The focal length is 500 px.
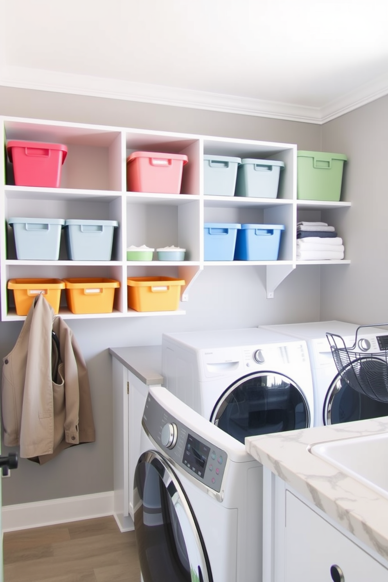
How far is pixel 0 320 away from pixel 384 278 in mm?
2104

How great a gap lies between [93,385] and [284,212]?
150 cm

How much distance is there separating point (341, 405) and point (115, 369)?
48.7 inches

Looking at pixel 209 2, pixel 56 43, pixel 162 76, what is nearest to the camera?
pixel 209 2

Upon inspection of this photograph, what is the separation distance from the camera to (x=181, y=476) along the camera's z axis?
1296mm

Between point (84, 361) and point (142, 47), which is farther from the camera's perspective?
point (84, 361)

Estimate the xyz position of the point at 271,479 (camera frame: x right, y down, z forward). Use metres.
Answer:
(0.17, 0.41, 1.09)

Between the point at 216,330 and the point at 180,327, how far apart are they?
0.24m

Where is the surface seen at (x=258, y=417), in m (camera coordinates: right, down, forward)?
(0.30, 0.59, 2.33)

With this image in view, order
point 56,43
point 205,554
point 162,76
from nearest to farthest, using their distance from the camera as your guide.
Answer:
point 205,554 → point 56,43 → point 162,76

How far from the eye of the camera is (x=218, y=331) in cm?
288

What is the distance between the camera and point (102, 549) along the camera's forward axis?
2555 millimetres

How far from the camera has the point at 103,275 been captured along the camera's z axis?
9.43 ft

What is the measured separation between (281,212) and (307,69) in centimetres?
79

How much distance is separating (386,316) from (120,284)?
1.48 metres

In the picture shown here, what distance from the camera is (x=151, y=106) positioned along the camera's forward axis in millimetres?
2912

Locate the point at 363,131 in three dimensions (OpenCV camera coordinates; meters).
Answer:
(1.00, -0.94, 2.96)

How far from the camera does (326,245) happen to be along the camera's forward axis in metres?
3.04

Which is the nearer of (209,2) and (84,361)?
(209,2)

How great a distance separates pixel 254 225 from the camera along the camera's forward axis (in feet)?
9.31

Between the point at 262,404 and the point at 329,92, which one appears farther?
the point at 329,92

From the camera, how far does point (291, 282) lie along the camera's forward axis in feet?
10.9

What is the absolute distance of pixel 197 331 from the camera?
289 cm
